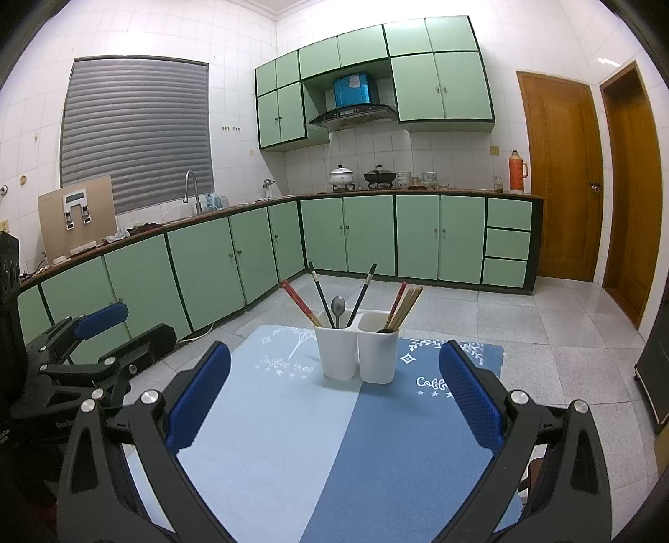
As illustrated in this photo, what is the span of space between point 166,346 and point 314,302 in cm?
184.2

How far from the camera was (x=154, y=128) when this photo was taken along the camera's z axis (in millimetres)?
1437

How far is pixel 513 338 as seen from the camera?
1.220 meters

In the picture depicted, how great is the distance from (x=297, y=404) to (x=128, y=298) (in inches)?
51.14

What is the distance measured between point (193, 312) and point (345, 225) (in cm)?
143.6

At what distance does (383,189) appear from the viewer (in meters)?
2.078

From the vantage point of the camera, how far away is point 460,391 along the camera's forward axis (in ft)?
0.306

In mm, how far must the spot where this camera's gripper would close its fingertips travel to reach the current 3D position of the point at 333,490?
283

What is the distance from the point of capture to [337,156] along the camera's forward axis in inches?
101.59

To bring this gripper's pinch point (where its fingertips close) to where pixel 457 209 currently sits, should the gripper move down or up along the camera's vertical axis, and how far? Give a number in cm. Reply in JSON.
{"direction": "up", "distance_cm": 51.5}

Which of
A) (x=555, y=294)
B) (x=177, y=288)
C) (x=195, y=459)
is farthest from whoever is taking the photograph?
(x=555, y=294)

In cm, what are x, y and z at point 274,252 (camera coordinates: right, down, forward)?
(-52.4, -18.1, 215.3)

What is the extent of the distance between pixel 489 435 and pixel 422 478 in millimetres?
297

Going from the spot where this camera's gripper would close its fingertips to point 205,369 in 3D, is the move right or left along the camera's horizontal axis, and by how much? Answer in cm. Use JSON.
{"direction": "left", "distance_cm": 5.1}

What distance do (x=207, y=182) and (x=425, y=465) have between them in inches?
96.14

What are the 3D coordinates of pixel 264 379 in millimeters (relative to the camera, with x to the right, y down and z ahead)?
(-146, 219, 484)

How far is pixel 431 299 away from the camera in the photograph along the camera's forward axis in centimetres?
181.5

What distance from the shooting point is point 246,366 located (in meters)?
0.525

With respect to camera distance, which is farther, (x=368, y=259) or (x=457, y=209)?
(x=368, y=259)

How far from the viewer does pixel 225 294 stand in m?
1.706

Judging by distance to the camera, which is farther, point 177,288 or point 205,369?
point 177,288

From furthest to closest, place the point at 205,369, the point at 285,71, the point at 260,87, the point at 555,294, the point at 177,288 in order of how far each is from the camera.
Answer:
the point at 260,87, the point at 285,71, the point at 555,294, the point at 177,288, the point at 205,369

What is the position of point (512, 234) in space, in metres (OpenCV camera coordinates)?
(1.312, -0.287, 1.562)

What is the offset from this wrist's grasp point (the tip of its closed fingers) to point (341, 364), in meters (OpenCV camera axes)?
(0.010, 0.135, 0.330)

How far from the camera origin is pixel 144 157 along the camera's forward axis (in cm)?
143.5

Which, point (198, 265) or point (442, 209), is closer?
point (198, 265)

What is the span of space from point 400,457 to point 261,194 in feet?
9.048
